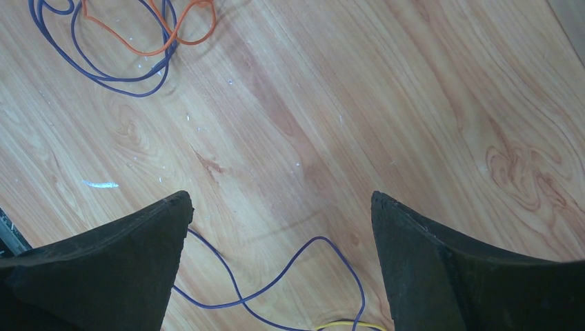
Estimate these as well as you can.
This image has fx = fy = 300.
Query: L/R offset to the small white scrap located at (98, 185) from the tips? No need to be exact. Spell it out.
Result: fifteen centimetres left
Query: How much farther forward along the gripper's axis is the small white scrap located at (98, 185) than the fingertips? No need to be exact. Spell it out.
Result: six centimetres
